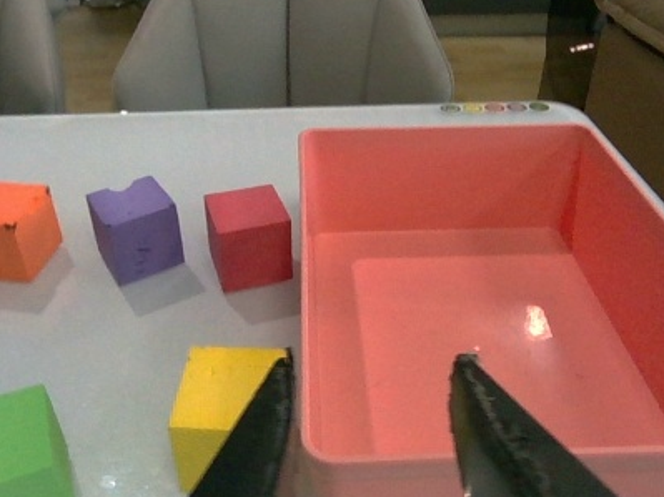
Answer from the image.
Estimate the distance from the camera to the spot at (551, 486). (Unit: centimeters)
7.5 cm

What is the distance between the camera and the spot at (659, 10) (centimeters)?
147.3 cm

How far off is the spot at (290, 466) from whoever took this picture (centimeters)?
8.5 cm

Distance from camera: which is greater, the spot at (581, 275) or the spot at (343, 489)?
the spot at (581, 275)

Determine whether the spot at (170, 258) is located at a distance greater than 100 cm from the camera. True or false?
false

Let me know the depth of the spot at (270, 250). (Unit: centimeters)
53.0 cm

